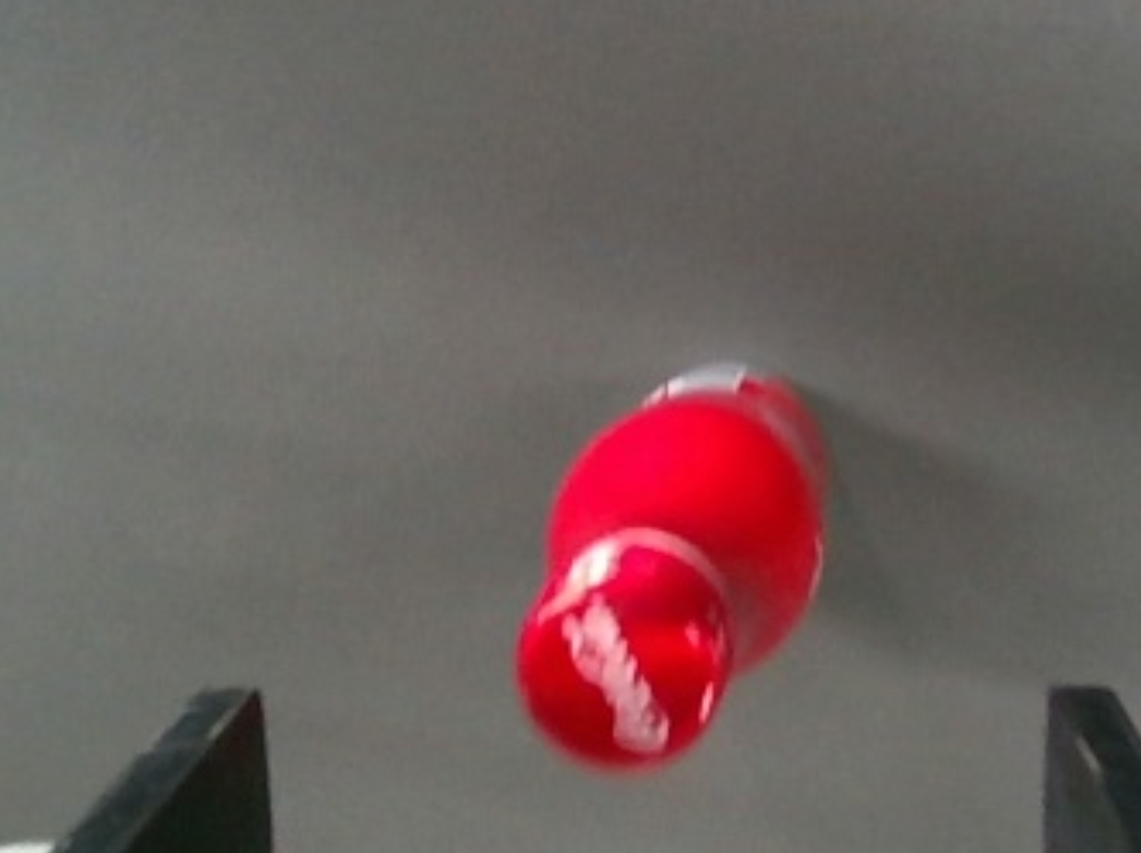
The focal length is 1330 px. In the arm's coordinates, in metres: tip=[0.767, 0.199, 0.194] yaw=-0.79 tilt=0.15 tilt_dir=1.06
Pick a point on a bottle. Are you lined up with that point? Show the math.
Bottle: at (690, 505)
Where the gripper would land: (658, 664)
Offset right in the picture: about 0.001 m
Offset up in the picture: about 0.014 m
Picture right, in the arm's axes = (cos(yaw), sin(yaw)) = (cos(-0.79), sin(-0.79)) = (0.704, -0.710)
Picture up, in the arm's axes = (-sin(yaw), cos(yaw)) = (0.710, 0.704)
Move = offset right * picture right + offset up * picture up = 0.001 * (0.704, -0.710) + 0.014 * (0.710, 0.704) = (0.011, 0.009) m
Target = tip + move = (0.767, 0.199) + (0.011, 0.009) = (0.778, 0.208) m
Distance to move = sqrt(0.011^2 + 0.009^2) = 0.014 m
Lined up (within 0.02 m)? 0.014 < 0.02, so yes
